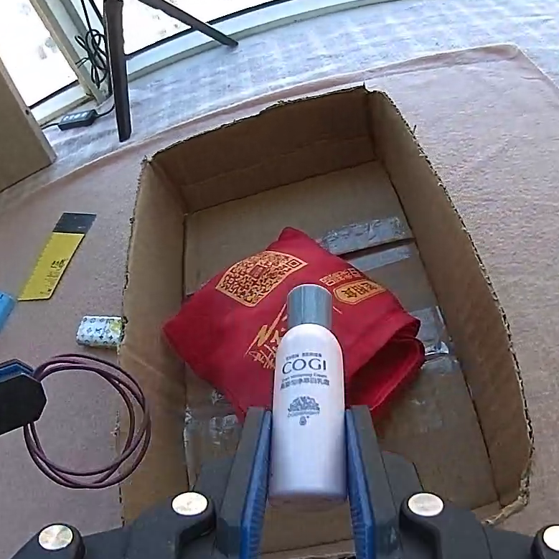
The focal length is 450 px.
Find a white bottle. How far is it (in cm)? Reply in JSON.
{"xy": [306, 473], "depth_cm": 10.0}
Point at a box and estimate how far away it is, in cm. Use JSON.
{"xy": [338, 165], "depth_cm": 31.1}
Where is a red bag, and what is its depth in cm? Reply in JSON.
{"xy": [226, 330], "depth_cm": 21.6}
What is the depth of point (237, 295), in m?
0.223
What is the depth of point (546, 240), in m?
0.251
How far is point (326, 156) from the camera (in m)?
0.304
